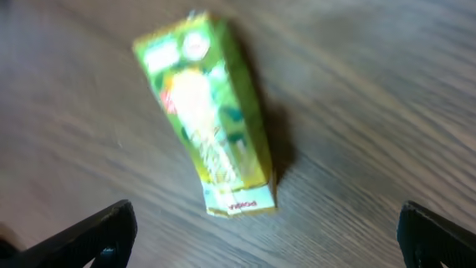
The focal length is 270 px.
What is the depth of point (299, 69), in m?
0.190
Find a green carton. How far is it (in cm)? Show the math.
Position in the image: (210, 126)
Endpoints: (175, 23), (262, 212)
Apparent size = sqrt((262 - 175)**2 + (212 - 23)**2) = 208 px
Physical size ~ 12.9 cm
Distance = focal length * physical size / apparent size = 270 * 12.9 / 208 = 16.7 cm
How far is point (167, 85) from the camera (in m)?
0.162
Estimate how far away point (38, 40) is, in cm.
24.1
